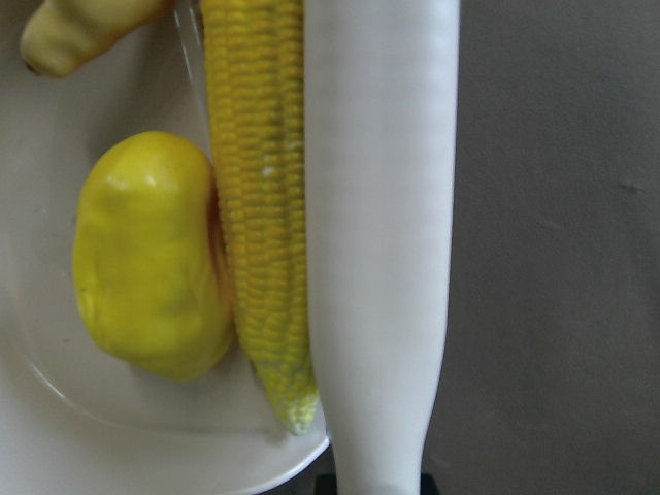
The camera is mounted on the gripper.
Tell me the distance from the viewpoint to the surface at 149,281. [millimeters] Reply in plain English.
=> Maybe 160 mm.
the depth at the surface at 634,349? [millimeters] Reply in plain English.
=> 185 mm from the camera.
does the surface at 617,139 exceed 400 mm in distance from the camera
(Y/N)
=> N
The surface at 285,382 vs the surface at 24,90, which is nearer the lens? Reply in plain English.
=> The surface at 285,382 is closer.
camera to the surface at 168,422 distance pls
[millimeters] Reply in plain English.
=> 226 mm from the camera.
